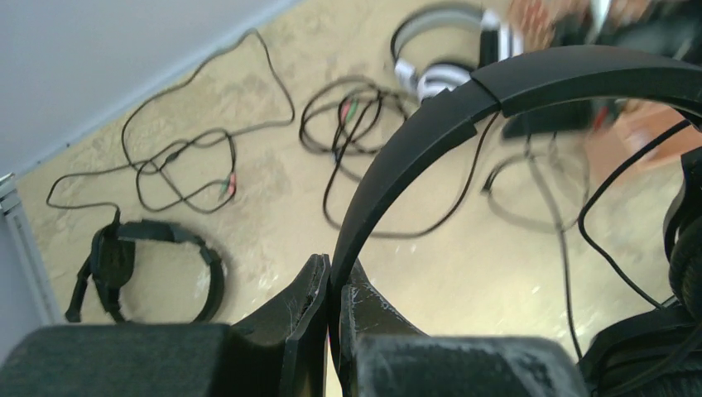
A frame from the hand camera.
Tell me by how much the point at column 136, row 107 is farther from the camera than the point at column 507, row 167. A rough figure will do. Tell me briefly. 99mm farther.
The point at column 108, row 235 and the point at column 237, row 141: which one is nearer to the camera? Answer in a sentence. The point at column 108, row 235 is closer.
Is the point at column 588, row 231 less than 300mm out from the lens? No
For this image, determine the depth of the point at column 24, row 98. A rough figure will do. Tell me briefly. Somewhere near 524mm.
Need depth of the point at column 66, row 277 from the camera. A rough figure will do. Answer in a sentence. I'd estimate 534mm.
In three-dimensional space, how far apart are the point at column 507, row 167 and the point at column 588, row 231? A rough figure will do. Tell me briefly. roughly 134mm
